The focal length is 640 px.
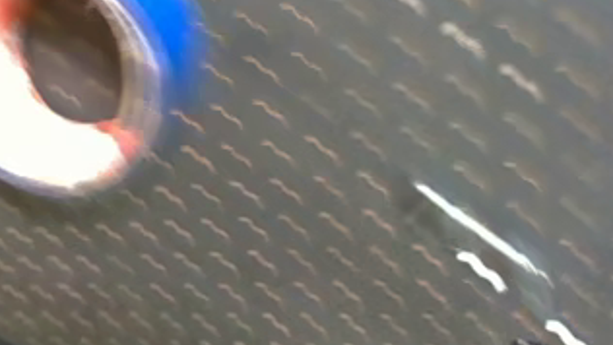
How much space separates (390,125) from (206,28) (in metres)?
0.08

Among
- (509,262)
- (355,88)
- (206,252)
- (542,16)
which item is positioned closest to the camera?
(542,16)

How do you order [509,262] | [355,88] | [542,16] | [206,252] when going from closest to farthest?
[542,16] → [355,88] → [509,262] → [206,252]

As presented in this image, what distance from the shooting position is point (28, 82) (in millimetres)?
264

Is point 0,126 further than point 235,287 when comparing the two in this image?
No

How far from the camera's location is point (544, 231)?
262 mm

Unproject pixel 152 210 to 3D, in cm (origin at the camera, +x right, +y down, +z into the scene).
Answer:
(-7.2, 1.8, 28.9)

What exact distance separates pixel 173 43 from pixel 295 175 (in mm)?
78

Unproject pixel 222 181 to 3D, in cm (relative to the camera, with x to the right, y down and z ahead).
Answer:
(-3.7, 0.4, 27.5)

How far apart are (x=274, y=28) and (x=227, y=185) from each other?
0.07m

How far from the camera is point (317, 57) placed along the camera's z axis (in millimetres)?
244

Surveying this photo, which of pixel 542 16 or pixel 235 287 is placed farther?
pixel 235 287

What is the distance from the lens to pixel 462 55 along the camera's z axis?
0.774ft

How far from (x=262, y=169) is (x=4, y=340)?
0.20 metres

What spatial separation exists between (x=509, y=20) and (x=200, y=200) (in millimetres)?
142

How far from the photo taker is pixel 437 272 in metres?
0.28

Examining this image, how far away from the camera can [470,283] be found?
0.914ft

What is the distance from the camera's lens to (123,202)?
0.949 feet

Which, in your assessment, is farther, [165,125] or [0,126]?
[165,125]

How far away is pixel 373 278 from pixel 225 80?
0.11 meters

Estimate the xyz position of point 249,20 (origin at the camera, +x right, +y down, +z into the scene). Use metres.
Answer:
(-0.022, -0.058, 0.241)

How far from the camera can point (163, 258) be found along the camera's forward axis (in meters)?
0.30

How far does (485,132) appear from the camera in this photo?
24.7 centimetres
